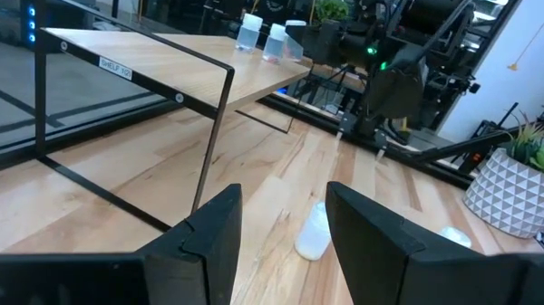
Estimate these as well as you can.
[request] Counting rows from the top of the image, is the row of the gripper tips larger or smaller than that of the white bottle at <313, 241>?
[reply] smaller
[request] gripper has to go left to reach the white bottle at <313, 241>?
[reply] no
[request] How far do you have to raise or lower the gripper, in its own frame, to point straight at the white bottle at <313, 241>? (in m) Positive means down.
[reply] 0.152
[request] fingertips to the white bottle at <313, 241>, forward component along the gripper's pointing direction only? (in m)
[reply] 0.168
